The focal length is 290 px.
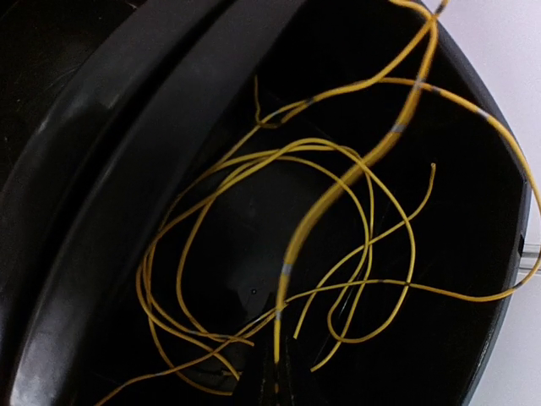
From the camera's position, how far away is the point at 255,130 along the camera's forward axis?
0.11 m

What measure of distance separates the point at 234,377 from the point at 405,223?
9.9 centimetres

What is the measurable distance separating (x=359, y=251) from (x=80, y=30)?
16.0cm

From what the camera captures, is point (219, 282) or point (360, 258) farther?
point (360, 258)

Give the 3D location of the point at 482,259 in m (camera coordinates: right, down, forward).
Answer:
(0.073, 0.020, 0.080)

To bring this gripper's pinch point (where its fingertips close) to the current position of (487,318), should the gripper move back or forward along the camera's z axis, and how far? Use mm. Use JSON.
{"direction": "back", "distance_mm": 23}

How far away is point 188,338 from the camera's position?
0.10 meters

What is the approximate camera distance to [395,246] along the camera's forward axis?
119 mm

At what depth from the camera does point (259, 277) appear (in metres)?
0.11

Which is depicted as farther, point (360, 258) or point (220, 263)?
point (360, 258)

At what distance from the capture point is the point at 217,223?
10.8 centimetres

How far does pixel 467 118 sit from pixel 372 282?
0.261 feet

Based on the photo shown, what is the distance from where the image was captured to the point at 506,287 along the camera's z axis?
7.0 cm

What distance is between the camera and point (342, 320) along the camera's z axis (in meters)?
0.12

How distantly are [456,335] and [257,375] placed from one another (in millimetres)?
67

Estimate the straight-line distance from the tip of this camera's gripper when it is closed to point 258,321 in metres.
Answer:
0.02

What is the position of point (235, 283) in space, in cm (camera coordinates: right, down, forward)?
(-1.4, 3.3, 11.0)

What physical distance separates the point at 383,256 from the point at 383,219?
1.9 cm

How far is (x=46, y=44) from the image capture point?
8.2 cm

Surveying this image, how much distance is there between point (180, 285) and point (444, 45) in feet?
0.38

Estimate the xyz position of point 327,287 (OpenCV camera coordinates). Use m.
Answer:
(0.025, 0.039, 0.124)

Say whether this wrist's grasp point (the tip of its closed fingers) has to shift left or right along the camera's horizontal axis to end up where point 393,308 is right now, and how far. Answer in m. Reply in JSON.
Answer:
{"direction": "right", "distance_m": 0.048}

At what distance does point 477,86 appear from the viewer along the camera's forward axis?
66 mm

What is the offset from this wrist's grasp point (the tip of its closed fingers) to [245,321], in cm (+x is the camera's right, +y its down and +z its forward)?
(-1.2, -0.3, 1.7)

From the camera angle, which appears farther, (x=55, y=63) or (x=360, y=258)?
(x=360, y=258)
